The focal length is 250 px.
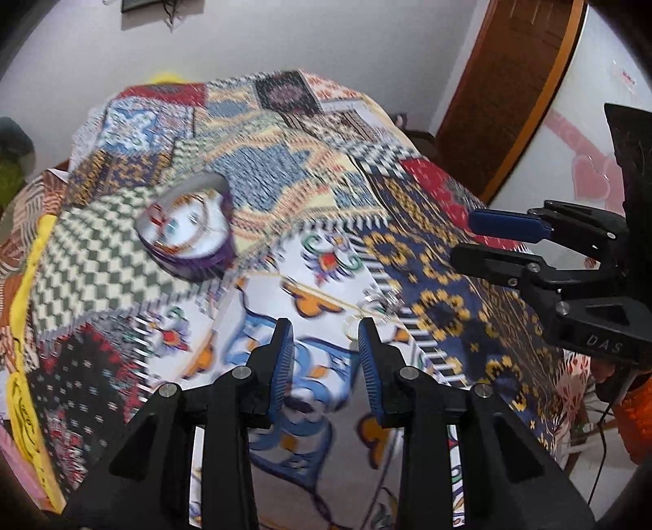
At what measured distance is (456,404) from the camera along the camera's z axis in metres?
0.064

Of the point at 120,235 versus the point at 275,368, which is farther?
the point at 120,235

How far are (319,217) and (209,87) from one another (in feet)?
2.153

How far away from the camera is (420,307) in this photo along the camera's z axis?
16.8cm

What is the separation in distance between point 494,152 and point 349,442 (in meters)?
1.978

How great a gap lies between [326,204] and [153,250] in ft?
0.517

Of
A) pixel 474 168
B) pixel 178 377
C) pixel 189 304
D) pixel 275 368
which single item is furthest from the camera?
pixel 474 168

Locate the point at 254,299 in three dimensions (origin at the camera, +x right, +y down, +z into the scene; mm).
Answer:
(-50, 25, 166)

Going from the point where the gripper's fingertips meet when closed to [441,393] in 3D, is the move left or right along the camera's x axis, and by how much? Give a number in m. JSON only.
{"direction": "right", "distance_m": 0.038}

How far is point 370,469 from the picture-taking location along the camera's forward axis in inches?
3.63

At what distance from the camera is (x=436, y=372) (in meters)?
0.133

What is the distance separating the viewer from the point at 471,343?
0.140 m

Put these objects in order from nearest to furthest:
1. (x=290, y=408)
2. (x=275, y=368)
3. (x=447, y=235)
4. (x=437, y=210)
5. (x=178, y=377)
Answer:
1. (x=275, y=368)
2. (x=290, y=408)
3. (x=178, y=377)
4. (x=447, y=235)
5. (x=437, y=210)

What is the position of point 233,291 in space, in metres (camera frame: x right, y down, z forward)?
(-0.072, 0.022, 0.185)

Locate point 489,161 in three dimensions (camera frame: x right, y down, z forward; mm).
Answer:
(1200, -748, 1456)

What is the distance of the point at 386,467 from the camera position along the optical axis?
92 millimetres

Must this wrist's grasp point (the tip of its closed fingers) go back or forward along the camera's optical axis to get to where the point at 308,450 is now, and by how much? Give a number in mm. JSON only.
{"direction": "back", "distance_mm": 29}

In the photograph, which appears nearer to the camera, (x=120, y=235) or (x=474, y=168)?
(x=120, y=235)

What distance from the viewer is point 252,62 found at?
959 mm

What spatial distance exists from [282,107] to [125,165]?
407 mm

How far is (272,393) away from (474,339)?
0.446ft

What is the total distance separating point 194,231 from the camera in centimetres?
19.3

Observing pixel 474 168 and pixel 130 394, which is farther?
pixel 474 168

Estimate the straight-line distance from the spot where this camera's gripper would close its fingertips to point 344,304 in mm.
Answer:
37

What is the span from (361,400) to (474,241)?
21.4 cm

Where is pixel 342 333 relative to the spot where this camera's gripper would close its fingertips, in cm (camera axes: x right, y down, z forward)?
(1.0, 0.9, 2.1)

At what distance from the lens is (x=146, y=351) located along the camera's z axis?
5.86 inches
